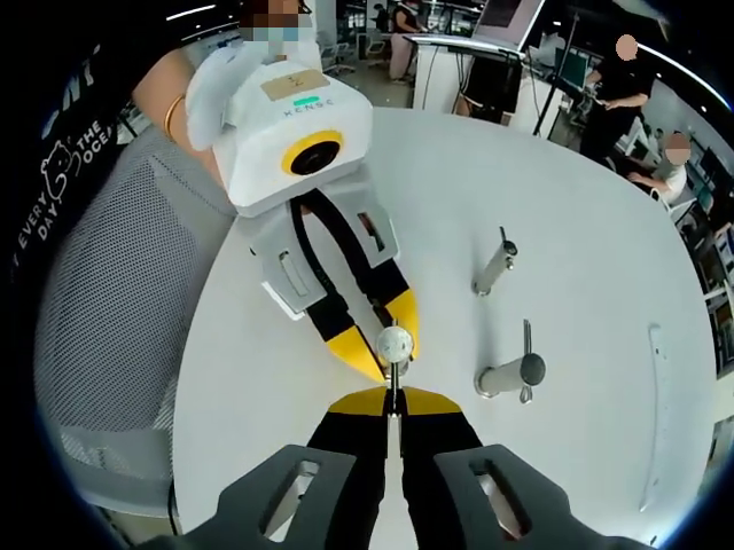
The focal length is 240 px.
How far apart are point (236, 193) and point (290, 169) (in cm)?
2.6

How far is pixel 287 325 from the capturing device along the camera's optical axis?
0.188 meters

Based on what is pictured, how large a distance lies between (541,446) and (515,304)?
0.445 feet

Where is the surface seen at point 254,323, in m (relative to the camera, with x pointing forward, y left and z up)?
(0.187, 0.111, -0.038)

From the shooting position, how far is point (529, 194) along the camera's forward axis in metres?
0.280

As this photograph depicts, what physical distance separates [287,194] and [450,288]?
15.3cm

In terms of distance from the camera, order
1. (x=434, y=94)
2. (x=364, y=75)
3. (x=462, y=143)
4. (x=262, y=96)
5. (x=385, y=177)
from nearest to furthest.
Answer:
(x=262, y=96)
(x=385, y=177)
(x=462, y=143)
(x=434, y=94)
(x=364, y=75)

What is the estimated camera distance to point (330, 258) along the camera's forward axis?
220mm

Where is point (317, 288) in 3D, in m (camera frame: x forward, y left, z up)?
(0.130, 0.036, -0.004)

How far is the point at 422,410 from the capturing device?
8.3cm

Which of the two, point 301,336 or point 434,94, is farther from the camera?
point 434,94

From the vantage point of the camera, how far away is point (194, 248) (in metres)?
0.224

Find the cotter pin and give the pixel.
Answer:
[392, 391]

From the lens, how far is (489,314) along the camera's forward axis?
196mm

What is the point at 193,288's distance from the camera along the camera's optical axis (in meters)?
0.223

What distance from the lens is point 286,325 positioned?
0.616 ft

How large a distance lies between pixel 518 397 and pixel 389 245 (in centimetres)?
15.9

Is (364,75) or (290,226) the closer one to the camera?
(290,226)
